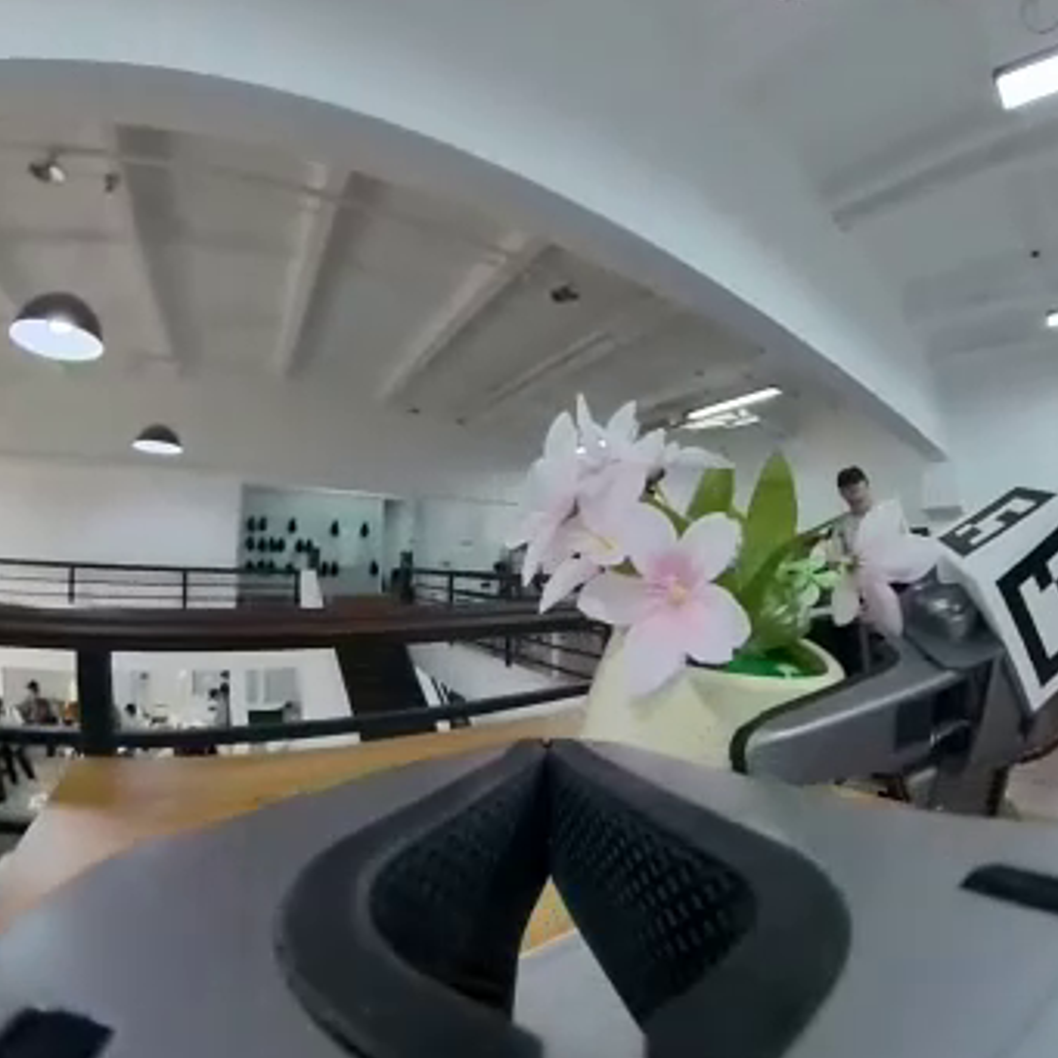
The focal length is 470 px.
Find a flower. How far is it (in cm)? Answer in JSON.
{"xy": [674, 618], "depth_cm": 16.4}
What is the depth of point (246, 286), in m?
3.809
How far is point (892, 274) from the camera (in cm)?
324.6
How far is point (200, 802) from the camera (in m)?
0.473
